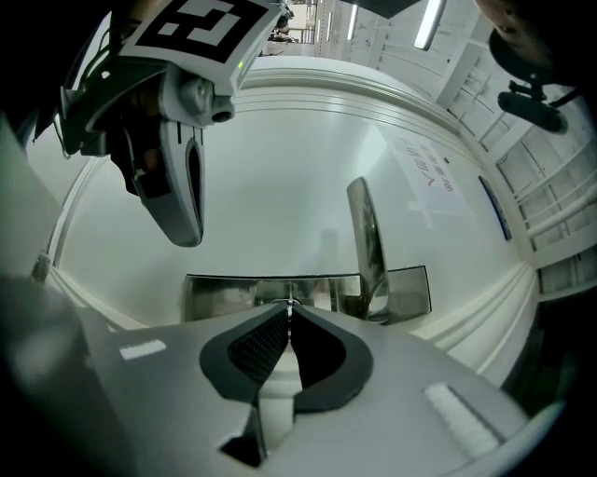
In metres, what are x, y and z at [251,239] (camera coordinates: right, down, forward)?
(-0.059, 0.006, 0.175)

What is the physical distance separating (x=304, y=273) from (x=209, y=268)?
4.70 inches

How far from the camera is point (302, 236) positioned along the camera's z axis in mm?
180

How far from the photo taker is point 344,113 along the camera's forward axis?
327mm

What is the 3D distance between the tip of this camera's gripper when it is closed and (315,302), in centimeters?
4.6

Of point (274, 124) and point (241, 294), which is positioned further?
point (274, 124)

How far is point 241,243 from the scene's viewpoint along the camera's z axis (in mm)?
173

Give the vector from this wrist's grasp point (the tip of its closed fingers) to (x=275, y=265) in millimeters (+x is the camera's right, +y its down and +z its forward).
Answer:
(-19, -17, 58)

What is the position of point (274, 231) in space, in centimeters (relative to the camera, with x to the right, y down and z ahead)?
(-2.9, -0.5, 18.1)

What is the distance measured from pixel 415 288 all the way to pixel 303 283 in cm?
15.8

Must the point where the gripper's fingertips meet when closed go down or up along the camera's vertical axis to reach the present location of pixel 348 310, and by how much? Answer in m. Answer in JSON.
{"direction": "down", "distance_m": 0.025}

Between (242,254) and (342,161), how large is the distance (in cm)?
23.2

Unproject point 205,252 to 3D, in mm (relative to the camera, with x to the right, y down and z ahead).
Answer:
(-120, 24, 166)

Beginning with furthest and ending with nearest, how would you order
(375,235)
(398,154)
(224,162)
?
(398,154) > (224,162) > (375,235)

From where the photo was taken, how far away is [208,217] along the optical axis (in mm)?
185

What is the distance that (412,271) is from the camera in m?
0.164

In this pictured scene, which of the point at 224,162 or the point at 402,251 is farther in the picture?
the point at 224,162

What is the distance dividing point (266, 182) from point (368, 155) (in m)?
0.218

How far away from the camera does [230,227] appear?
18.0cm

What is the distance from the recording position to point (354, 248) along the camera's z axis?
176mm

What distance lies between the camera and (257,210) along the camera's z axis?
0.192 meters

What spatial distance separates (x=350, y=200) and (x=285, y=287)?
0.115 metres

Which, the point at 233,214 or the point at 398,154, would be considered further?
the point at 398,154

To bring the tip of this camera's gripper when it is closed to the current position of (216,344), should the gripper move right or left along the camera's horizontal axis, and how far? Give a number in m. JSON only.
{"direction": "left", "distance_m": 0.032}

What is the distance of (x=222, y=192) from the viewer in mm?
202

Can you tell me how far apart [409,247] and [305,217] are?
164 mm

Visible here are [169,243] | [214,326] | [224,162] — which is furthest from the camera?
[224,162]
